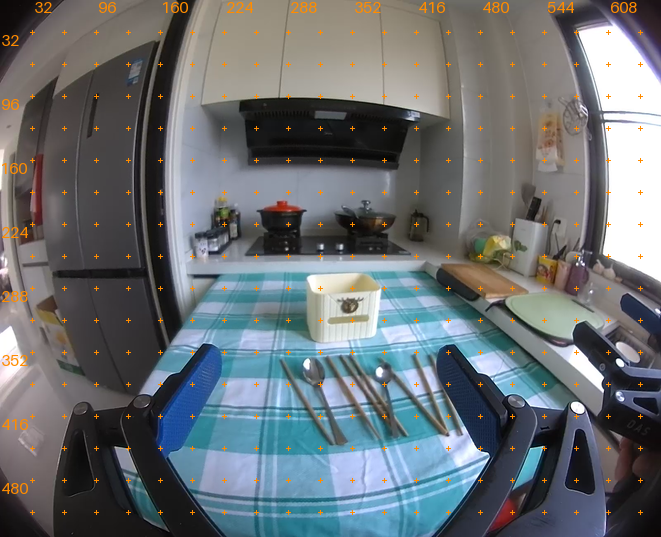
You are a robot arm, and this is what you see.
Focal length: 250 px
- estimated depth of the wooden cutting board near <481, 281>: 76.4 cm
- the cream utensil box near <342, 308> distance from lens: 56.1 cm
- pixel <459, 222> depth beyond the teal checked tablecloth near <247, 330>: 51.7 cm
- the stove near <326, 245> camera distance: 125.9 cm
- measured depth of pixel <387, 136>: 125.9 cm
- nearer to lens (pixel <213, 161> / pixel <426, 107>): pixel <426, 107>
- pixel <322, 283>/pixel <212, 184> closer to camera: pixel <322, 283>
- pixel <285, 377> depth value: 46.1 cm
